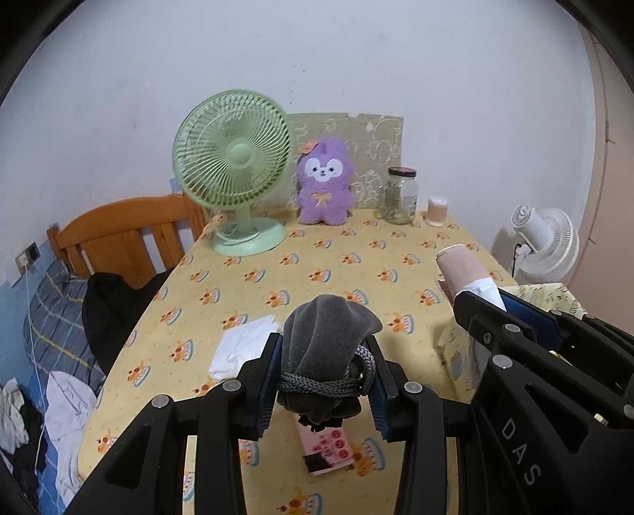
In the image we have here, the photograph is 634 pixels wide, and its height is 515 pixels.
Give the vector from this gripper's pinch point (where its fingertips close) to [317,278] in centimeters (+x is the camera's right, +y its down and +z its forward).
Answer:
(-0.4, -3.3, 27.9)

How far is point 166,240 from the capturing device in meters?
0.67

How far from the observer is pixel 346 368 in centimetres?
8.6

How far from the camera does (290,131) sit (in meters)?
0.38

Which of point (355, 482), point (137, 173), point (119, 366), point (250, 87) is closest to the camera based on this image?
point (355, 482)

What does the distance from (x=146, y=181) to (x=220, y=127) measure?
0.48 meters

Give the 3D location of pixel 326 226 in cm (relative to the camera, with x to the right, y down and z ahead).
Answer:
(1.5, -12.2, 58.2)

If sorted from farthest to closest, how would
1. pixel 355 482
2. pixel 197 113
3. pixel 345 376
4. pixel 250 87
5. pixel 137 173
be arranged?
1. pixel 137 173
2. pixel 250 87
3. pixel 197 113
4. pixel 355 482
5. pixel 345 376

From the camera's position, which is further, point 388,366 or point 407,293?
point 407,293

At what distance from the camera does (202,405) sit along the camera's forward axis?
6.2 cm

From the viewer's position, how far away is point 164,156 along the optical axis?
0.54 m

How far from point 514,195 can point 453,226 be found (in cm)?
37.5

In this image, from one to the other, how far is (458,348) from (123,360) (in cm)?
43.3

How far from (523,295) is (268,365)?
0.29 meters

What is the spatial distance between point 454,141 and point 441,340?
0.61m

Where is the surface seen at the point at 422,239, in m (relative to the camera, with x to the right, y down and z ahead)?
(0.231, -0.085, 0.515)

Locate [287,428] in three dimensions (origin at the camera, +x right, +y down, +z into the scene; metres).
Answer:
(-0.032, 0.148, 0.205)

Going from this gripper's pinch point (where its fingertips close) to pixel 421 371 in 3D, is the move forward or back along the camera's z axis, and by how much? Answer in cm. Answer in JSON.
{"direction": "forward", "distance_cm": 12.0}

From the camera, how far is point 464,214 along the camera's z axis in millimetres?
689

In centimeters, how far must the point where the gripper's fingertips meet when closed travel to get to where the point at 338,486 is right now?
14.9

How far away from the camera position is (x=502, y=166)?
1.914ft

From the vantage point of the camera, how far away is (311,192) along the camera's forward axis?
1.811 feet

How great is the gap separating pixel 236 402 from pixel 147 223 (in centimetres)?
80.3

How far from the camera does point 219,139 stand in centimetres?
31.5

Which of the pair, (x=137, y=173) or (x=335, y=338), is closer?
(x=335, y=338)

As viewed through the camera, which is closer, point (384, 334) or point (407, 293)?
point (384, 334)

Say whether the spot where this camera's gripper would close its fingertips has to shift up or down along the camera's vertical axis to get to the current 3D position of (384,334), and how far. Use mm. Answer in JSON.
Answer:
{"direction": "down", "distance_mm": 39}
